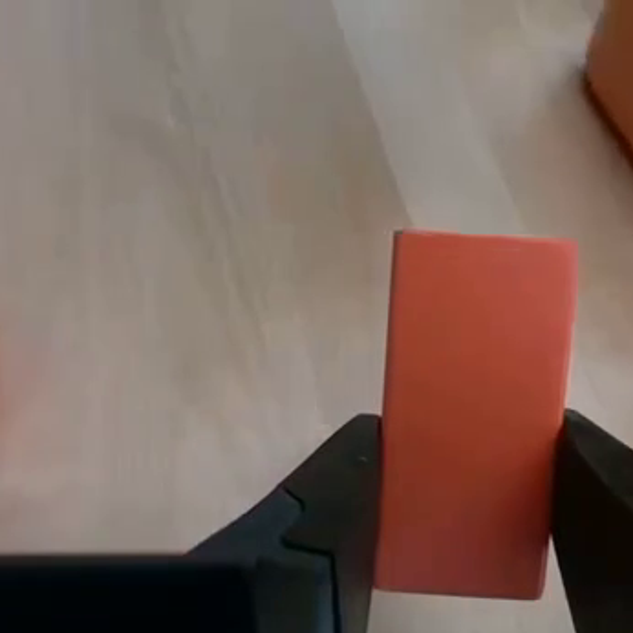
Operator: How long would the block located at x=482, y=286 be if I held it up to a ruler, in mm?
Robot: 55 mm
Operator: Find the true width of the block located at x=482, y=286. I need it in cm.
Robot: 2.8 cm
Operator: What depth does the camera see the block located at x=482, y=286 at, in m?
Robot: 0.091 m
